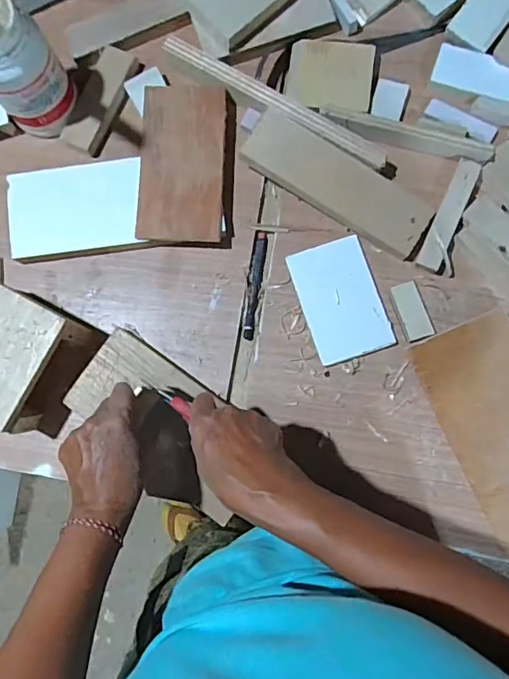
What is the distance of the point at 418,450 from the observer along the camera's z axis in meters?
0.487

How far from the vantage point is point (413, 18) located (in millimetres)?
553

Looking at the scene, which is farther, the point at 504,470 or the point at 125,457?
the point at 504,470

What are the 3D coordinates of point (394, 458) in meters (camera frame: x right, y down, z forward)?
(0.141, 0.119, 0.489)

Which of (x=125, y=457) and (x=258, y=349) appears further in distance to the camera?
(x=258, y=349)

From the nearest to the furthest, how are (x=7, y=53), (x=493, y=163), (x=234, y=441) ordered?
(x=234, y=441) < (x=7, y=53) < (x=493, y=163)

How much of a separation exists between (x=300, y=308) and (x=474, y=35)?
356 mm

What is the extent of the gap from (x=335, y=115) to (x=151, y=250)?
24.3 centimetres

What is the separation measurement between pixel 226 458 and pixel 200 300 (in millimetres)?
213

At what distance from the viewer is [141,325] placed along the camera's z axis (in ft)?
1.713

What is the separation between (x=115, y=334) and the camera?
19.97 inches

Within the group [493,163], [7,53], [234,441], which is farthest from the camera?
[493,163]

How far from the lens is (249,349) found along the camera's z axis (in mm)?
521

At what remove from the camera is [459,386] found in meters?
0.485

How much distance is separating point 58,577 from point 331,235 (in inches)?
15.72

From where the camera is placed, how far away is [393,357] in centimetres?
50.0

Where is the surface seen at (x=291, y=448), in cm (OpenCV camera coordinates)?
(3.8, 11.1, 49.9)

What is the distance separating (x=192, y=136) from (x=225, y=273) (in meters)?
0.152

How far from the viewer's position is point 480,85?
0.529 meters

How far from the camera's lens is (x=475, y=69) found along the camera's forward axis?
0.534 m

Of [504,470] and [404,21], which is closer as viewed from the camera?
[504,470]

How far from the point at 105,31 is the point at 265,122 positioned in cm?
22.6

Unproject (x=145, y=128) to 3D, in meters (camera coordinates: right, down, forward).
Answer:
(-0.120, -0.230, 0.532)
